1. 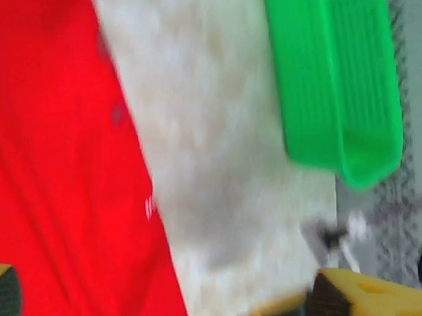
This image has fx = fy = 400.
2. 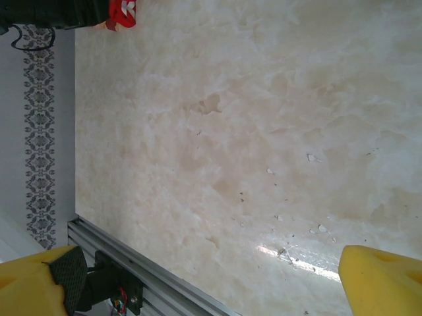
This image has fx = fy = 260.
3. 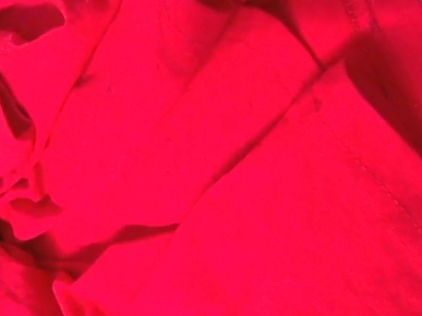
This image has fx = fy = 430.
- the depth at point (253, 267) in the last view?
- Roughly 6.6 inches
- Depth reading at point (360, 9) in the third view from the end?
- Roughly 27.7 inches
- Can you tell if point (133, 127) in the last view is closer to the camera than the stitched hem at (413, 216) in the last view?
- No
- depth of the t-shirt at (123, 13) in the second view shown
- Roughly 18.4 inches
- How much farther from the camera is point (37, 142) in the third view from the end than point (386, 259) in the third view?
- 6.7 inches
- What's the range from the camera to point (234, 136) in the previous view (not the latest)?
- Roughly 13.1 inches
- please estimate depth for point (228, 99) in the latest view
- Roughly 6.3 inches
